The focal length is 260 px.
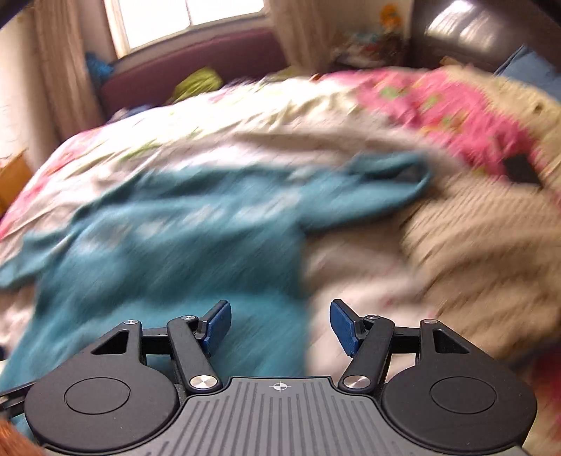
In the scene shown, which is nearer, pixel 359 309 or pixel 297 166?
pixel 359 309

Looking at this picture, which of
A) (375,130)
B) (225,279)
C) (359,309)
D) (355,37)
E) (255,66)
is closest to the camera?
(359,309)

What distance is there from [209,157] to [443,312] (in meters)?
0.49

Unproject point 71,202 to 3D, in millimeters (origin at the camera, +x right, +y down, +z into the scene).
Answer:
(-495, -95, 467)

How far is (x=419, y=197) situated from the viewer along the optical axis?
10.40 inches

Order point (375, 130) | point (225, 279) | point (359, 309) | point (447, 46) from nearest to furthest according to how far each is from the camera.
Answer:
1. point (359, 309)
2. point (225, 279)
3. point (375, 130)
4. point (447, 46)

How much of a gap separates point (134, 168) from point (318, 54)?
158.0 cm

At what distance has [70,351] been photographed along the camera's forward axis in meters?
0.18

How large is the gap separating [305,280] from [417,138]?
38.1cm

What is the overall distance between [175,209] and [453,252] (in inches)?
13.50

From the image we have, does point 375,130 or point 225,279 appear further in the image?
point 375,130

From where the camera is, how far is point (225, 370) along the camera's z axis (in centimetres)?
19.0

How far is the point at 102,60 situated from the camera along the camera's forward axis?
147.7 centimetres

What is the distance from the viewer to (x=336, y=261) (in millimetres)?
273

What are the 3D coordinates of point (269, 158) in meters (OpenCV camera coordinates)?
(-0.021, -0.152, 0.453)

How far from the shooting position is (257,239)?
10.94 inches

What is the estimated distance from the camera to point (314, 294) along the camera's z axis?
9.93 inches

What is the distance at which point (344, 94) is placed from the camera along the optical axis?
65.7cm

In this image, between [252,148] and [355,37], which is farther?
[355,37]

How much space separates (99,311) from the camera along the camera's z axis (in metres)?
0.26

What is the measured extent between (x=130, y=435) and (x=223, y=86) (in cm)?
201.2

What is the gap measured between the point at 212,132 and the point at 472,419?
2.160 feet

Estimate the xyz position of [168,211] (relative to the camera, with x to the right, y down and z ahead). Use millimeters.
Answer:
(-163, -45, 353)
